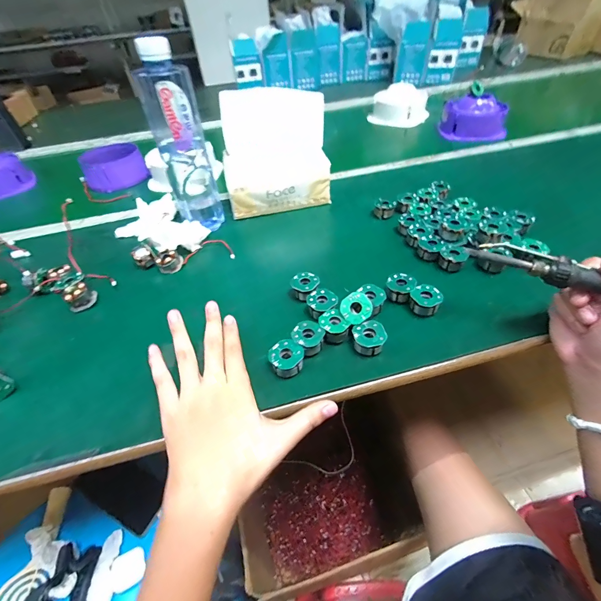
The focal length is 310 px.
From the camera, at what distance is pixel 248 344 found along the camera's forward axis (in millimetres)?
542

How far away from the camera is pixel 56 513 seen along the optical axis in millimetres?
495

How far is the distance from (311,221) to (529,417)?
0.86 metres

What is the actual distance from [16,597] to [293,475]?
0.55m

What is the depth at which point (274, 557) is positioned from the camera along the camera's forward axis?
30.88 inches

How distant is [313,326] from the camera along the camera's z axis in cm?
31.0

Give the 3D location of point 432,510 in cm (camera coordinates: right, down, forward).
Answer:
(19.5, 30.9, 45.2)

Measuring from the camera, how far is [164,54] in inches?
13.80

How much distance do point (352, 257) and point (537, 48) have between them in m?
1.49

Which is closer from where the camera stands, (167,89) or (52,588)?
(167,89)

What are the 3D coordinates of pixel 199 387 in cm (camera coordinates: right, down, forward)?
(-8.4, 7.2, 25.5)

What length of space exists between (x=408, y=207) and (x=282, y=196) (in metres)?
0.19

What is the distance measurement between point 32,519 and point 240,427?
1.878ft

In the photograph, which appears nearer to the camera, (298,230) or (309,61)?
(298,230)

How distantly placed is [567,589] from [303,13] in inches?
54.02

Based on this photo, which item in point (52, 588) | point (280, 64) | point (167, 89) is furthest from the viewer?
point (280, 64)

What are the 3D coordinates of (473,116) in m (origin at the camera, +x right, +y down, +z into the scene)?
(0.393, -0.417, 0.699)

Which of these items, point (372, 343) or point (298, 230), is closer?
point (372, 343)

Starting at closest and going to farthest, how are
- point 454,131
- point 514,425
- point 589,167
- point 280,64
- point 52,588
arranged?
point 52,588
point 454,131
point 589,167
point 514,425
point 280,64

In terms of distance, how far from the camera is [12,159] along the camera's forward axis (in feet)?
2.17

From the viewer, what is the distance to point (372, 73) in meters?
1.09

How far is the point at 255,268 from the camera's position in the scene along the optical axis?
0.56 metres

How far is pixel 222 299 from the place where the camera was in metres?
0.54
